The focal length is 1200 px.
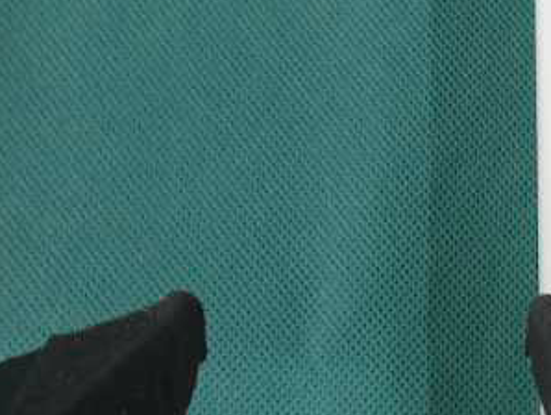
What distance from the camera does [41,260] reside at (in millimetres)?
231

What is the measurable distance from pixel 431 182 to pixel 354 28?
35 millimetres

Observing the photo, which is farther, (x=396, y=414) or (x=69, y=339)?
(x=396, y=414)

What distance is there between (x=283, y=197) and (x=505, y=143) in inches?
1.82

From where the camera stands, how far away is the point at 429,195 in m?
0.24

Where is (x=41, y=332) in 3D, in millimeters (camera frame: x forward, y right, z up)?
(228, -43, -23)

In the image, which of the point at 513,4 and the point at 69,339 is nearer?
the point at 69,339

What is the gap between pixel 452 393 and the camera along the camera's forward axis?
0.749 feet

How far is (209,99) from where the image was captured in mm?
241

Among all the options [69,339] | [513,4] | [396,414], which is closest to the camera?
[69,339]

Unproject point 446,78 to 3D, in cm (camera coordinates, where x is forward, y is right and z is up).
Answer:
(24.4, 3.5, 2.6)

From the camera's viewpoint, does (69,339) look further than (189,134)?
No

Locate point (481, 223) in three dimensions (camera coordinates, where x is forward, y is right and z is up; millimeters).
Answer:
(237, 41, -3)

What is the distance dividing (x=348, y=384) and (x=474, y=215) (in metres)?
0.04

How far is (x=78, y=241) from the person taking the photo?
233mm

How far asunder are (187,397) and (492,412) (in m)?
0.09

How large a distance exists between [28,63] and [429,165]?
0.08 metres

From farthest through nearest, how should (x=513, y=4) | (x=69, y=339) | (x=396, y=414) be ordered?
(x=513, y=4) > (x=396, y=414) > (x=69, y=339)

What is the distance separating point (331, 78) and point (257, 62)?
0.01 metres

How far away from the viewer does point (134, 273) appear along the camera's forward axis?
0.760 feet

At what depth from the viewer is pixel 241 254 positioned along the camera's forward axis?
0.766ft

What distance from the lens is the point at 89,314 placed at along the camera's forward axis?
22.9 cm

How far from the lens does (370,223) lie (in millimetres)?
236
